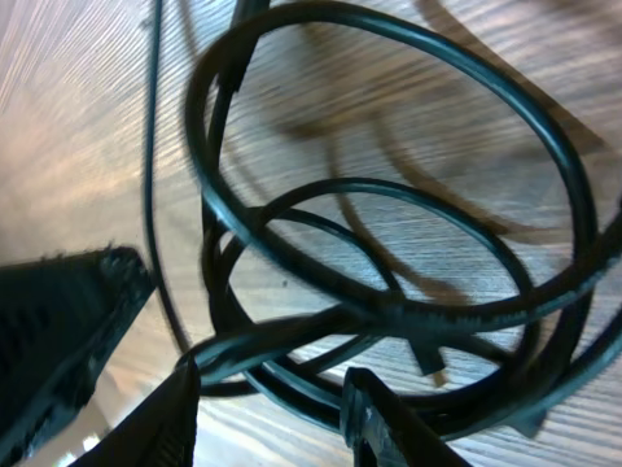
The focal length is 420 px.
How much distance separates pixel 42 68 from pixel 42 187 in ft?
0.483

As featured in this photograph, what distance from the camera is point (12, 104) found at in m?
0.334

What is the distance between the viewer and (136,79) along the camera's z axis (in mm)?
224

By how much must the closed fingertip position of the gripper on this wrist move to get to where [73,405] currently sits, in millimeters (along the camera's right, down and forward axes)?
(-59, 14, 19)

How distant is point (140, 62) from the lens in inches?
8.49

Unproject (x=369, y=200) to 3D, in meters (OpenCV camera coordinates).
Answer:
(0.024, -0.014, 0.177)

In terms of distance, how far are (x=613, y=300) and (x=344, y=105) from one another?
0.366ft

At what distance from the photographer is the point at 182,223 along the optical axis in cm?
26.9

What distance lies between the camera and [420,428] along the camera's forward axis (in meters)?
0.066

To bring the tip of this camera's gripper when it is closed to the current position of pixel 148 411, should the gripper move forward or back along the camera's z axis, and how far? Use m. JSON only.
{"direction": "back", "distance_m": 0.027}

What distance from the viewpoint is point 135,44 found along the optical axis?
8.30 inches

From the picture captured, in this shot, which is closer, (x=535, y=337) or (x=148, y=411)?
(x=148, y=411)

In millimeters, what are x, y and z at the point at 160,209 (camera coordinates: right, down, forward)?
(-102, -16, 275)

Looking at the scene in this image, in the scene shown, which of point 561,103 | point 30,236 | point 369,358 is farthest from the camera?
point 30,236

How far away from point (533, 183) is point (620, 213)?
26 millimetres

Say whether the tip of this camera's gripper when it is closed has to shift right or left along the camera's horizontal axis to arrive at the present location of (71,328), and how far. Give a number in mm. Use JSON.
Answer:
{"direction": "left", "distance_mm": 54}

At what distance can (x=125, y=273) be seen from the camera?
0.360ft

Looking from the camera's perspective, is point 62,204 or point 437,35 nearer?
point 437,35

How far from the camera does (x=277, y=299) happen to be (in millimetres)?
248

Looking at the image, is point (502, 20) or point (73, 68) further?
point (73, 68)

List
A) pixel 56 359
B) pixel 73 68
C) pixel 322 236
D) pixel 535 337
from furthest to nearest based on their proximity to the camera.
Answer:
pixel 73 68 → pixel 322 236 → pixel 535 337 → pixel 56 359

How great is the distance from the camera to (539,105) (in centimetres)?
12.5

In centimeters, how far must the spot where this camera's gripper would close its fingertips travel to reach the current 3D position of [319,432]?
22.9

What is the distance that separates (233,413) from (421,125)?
1.039ft

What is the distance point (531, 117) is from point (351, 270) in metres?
0.102

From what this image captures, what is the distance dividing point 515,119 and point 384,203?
0.186ft

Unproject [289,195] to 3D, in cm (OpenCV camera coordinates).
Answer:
(-1.0, -1.7, 18.7)
